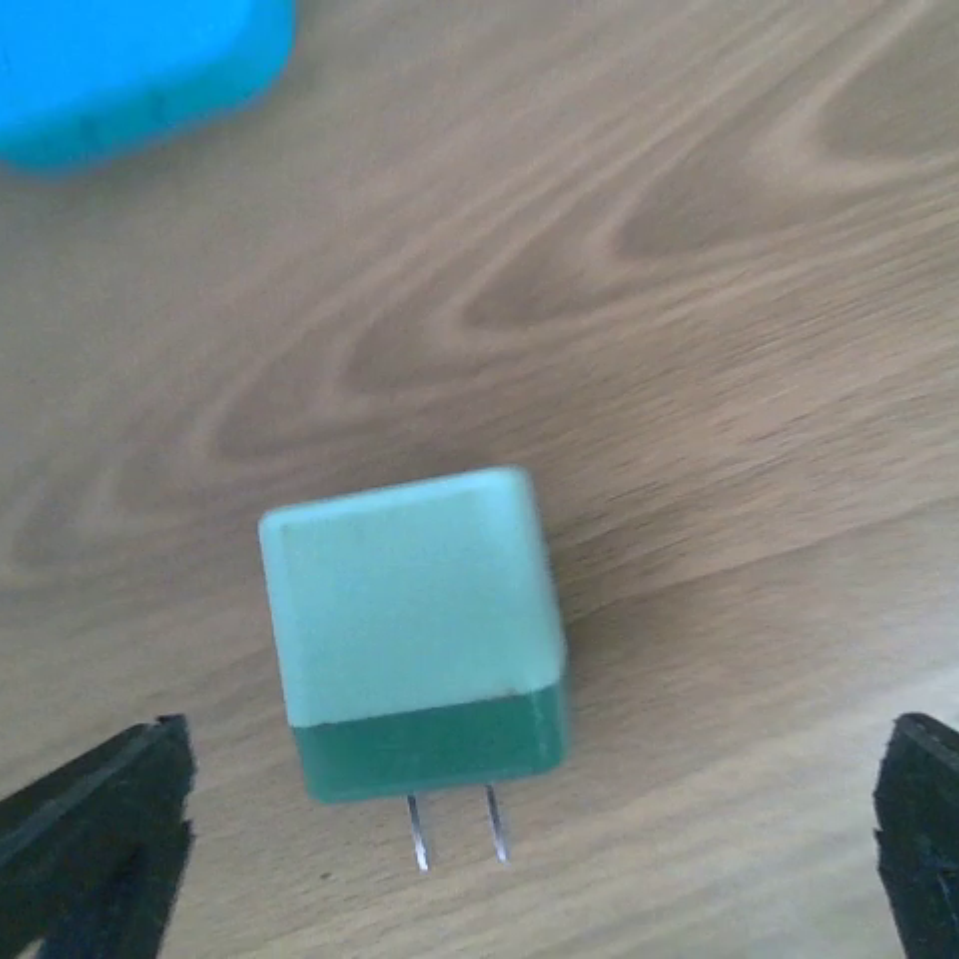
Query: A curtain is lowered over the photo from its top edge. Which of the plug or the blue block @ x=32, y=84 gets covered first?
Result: the blue block
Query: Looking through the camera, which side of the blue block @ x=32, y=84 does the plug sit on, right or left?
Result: right
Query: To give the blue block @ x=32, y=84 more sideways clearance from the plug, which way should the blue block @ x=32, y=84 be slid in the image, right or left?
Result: left
